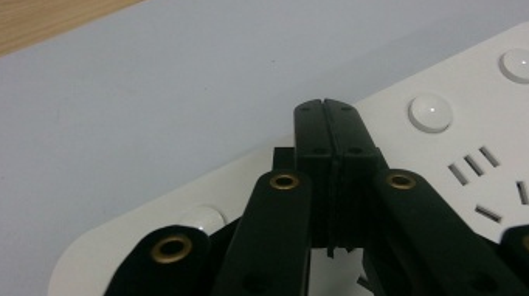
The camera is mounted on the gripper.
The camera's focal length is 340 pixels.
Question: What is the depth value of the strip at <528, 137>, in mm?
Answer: The depth is 112 mm.

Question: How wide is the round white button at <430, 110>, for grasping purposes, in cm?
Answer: Around 1.5 cm, I'd say.

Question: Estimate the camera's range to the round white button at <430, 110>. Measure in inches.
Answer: 4.6 in, roughly.

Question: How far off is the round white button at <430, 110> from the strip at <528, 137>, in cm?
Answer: approx 3.3 cm

